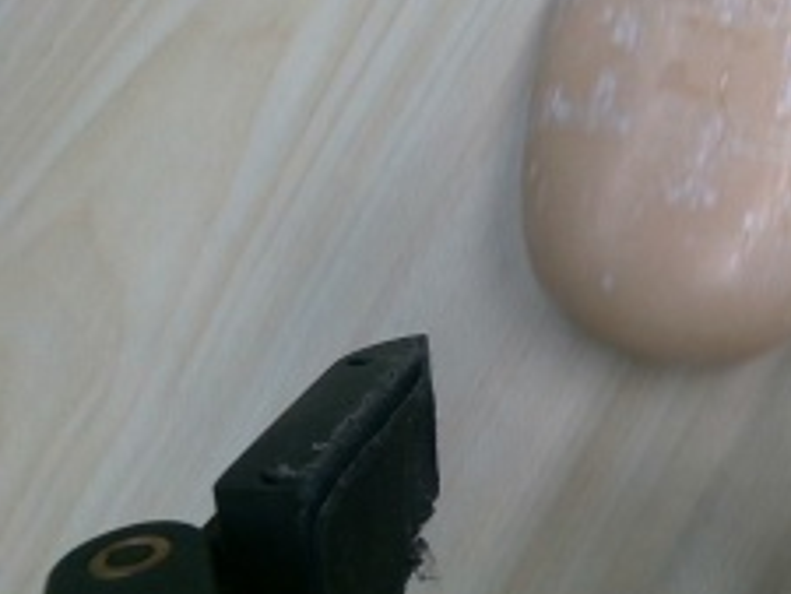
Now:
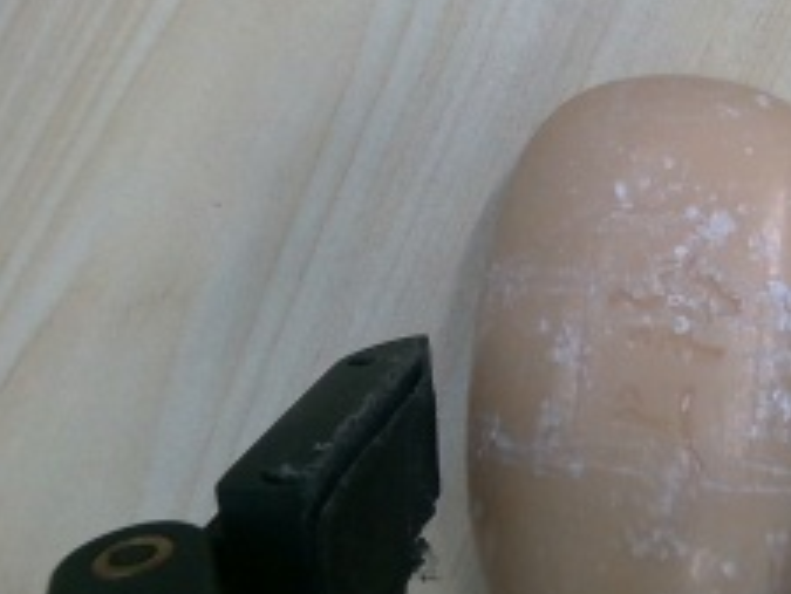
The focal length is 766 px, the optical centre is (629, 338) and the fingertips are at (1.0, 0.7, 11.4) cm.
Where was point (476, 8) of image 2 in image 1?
out of view
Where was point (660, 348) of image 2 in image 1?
[706, 34]
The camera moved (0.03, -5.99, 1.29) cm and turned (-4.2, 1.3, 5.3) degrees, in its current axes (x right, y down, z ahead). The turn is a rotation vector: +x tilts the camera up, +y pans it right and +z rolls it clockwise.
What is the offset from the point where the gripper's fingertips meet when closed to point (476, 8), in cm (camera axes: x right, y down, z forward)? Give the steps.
In image 1: out of view, so can't triangulate
Depth by eye: about 13.7 cm
Right of the camera = (x - centre x) * depth / focal length = (476 - 629) * 13.7 / 766 = -2.7 cm
Down from the camera = (y - centre y) * depth / focal length = (8 - 338) * 13.7 / 766 = -5.9 cm
Offset = (right, down, depth) - fingertips = (-2.7, -5.9, 13.7) - (1.0, 0.7, 11.4) = (-3.7, -6.6, 2.3) cm
Between the fingers? no
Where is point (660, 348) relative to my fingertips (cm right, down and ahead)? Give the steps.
In image 1: (706, 34)
Lens distortion: small
Corrected for the turn = (706, 34) rotated by (4.2, -1.3, -5.3) degrees = (659, -38)
Parallax in y = -38 - 348 = -386 px
Pixels from centre = -38 - 338 = -376 px
Depth = (focal length * move down - pixels from centre * move ahead) / parallax = (766 * (-5.99) - (-376) * 1.29) / (-386) = (-4588.34 - (-485.04)) / (-386) = -4103.3 / (-386) = 10.6 cm
Right of the camera = (x - centre x) * depth / focal length = (660 - 629) * 10.6 / 766 = 0.4 cm
Down from the camera = (y - centre y) * depth / focal length = (348 - 338) * 10.6 / 766 = 0.1 cm
Offset = (right, down, depth) - fingertips = (0.4, 0.1, 10.6) - (1.0, 0.7, 11.4) = (-0.6, -0.6, -0.8) cm
Between the fingers? yes
